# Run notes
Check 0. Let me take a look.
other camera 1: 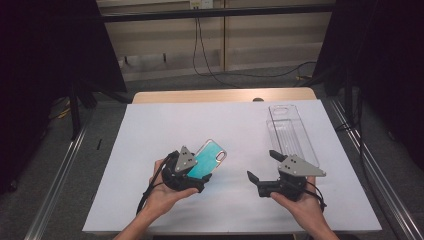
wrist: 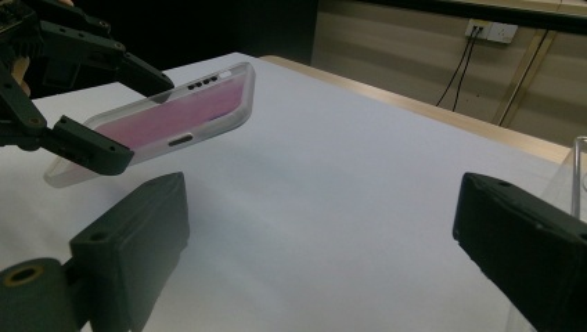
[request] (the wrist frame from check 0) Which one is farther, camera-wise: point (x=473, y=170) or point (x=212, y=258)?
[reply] point (x=473, y=170)
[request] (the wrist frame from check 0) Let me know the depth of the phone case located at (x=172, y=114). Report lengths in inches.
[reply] 8.2
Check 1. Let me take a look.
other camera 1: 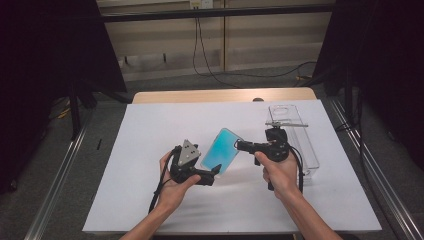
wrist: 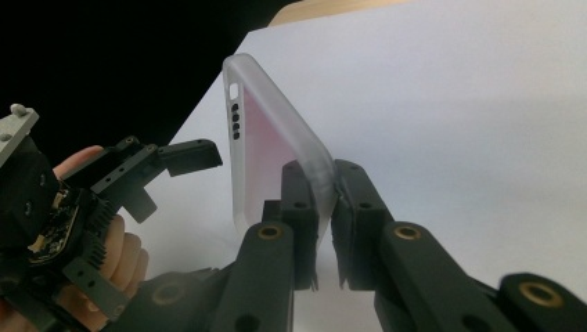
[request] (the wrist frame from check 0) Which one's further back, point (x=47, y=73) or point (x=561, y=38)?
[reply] point (x=561, y=38)
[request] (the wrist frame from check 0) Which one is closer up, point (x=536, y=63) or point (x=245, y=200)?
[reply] point (x=245, y=200)
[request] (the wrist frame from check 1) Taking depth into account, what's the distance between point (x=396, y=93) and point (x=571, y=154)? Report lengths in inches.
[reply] 5.6
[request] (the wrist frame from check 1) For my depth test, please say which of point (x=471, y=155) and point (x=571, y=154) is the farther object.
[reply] point (x=471, y=155)
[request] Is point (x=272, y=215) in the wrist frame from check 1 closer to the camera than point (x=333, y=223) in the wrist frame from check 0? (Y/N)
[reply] Y
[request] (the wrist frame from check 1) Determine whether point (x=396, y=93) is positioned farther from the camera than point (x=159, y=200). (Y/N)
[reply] N
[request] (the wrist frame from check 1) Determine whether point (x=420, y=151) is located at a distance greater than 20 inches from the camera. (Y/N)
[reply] N
